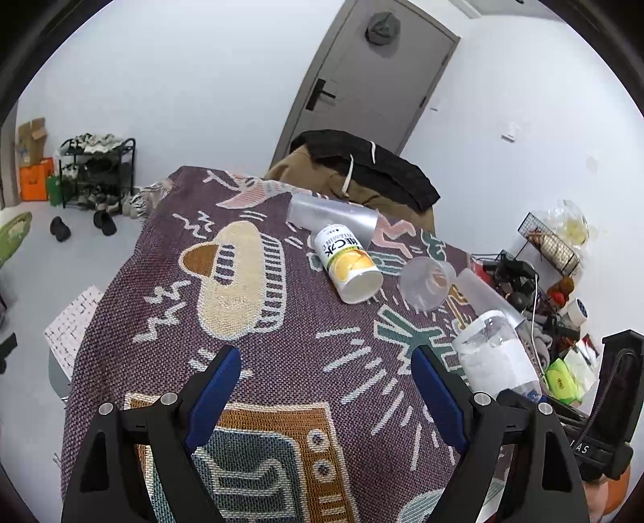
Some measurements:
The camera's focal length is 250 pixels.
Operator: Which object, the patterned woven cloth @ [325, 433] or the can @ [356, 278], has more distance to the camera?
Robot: The can
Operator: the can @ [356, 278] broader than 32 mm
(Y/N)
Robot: Y
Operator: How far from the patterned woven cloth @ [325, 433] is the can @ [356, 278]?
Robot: 181 mm
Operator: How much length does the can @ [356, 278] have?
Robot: 119 mm
